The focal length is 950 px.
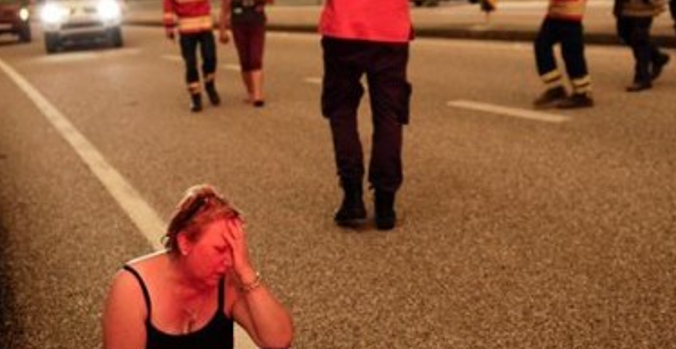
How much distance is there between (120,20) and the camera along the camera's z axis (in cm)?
2346

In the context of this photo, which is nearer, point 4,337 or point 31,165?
point 4,337

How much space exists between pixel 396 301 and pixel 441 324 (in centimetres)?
36

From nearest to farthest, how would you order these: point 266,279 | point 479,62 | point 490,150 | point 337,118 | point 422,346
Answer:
point 422,346, point 266,279, point 337,118, point 490,150, point 479,62

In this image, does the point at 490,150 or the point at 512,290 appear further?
the point at 490,150

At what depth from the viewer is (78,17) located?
22.6m

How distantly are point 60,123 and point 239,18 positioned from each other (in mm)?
2397

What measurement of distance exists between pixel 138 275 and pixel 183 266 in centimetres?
15

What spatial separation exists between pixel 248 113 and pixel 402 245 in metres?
5.71

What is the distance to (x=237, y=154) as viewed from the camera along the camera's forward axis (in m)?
8.04

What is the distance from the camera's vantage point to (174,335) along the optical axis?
280cm

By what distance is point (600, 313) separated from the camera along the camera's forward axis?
3897 millimetres

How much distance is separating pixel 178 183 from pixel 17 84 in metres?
10.1

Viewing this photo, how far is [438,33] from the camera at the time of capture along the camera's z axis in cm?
1961

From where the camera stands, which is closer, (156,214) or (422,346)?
(422,346)

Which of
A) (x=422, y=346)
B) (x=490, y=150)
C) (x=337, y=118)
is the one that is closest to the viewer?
(x=422, y=346)

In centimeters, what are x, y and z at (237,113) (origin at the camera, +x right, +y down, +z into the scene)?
(-112, -69, 1059)

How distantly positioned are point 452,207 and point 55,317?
100 inches

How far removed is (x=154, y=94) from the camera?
12763mm

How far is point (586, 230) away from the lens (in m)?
5.11

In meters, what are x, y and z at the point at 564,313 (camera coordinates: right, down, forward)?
(0.93, 0.57, 3.92)

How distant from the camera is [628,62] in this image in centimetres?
1283

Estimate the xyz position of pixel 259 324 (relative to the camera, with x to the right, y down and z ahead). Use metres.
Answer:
(-0.23, 0.44, 2.85)
